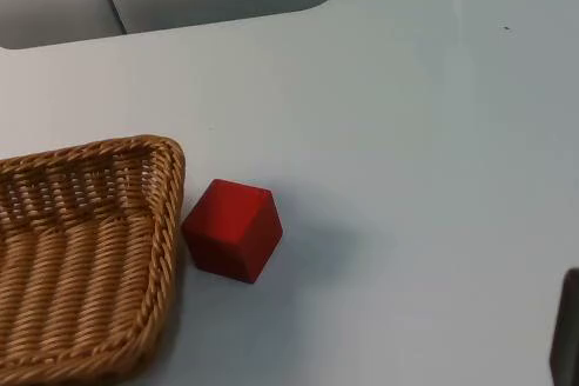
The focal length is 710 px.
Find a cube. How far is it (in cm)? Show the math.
Position in the image: (230, 228)
Opposite edges: (186, 215), (278, 243)
Apparent span = √((278 - 186)² + (243 - 215)²) = 96 px
Physical span ≈ 7.3 cm
Distance from the camera = focal length · physical span / apparent span = 710 · 7.3 / 96 = 54.0 cm
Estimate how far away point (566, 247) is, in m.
0.50
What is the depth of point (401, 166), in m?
0.58
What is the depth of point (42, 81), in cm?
74.9
